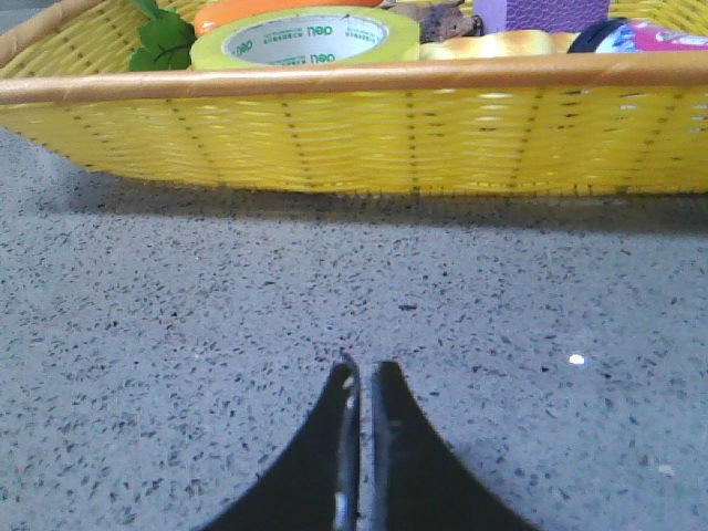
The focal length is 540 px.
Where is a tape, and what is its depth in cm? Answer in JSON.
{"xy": [303, 35], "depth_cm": 30.5}
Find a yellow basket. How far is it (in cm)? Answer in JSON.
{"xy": [355, 126], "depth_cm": 20.3}
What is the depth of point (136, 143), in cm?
23.3
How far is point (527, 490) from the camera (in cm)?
14.1
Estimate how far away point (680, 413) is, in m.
0.155
